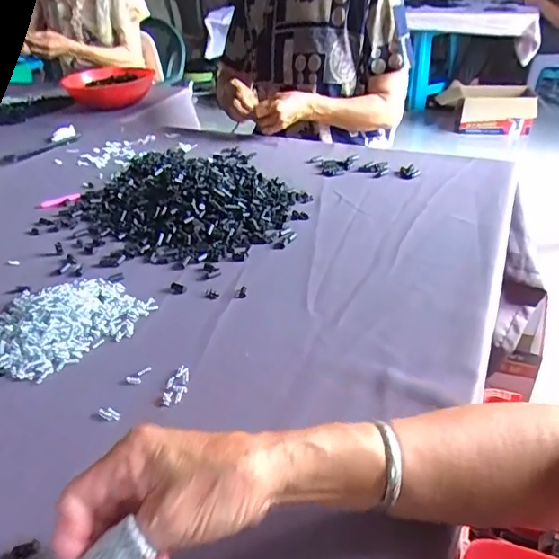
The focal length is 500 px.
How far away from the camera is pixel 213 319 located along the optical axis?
1.812ft

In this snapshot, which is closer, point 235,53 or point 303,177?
point 303,177

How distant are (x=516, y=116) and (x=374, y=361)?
99.14 inches

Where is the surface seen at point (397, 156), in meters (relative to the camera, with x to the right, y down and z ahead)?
(0.211, -0.219, 0.898)

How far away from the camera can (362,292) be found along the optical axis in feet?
1.907

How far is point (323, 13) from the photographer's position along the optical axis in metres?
0.973

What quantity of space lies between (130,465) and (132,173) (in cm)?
70.8

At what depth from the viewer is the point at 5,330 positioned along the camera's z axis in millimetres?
537

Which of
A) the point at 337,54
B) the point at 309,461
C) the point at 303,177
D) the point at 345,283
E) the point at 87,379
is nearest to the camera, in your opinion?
the point at 309,461

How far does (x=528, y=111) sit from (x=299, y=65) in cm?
197.6

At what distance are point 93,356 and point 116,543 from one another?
283 mm

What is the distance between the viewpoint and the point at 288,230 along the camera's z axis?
0.694 m

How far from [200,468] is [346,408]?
0.691 feet

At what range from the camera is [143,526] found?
0.842 ft

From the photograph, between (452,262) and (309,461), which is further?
(452,262)

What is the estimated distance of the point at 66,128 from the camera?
1136 mm

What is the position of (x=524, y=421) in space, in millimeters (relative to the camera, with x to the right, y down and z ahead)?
(162, 94, 333)

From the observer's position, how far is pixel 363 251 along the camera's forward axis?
662mm

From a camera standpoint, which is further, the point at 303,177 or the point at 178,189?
the point at 303,177

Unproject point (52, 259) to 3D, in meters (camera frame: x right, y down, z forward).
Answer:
(-0.303, -0.027, 0.671)

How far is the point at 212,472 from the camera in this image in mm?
265

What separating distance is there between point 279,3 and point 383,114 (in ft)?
1.024

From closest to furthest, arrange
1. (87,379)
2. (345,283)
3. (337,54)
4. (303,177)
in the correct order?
(87,379)
(345,283)
(303,177)
(337,54)
